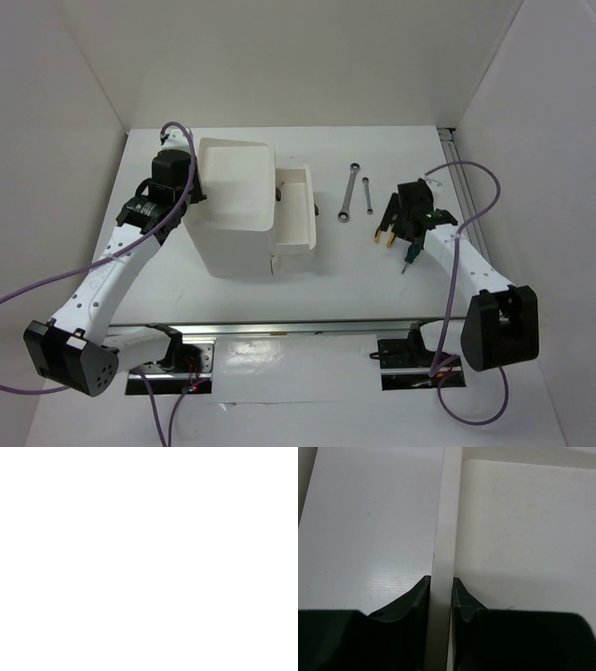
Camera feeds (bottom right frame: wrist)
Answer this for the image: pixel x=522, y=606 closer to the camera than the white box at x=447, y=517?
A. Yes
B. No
B.
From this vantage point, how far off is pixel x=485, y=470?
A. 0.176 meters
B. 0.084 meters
A.
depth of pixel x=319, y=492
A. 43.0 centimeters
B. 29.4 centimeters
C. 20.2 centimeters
A.
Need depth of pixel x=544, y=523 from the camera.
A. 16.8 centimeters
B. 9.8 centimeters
A.
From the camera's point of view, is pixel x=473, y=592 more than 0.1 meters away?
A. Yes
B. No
A.
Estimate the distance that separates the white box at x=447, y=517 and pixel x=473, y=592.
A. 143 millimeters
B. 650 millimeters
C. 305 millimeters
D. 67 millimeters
D.
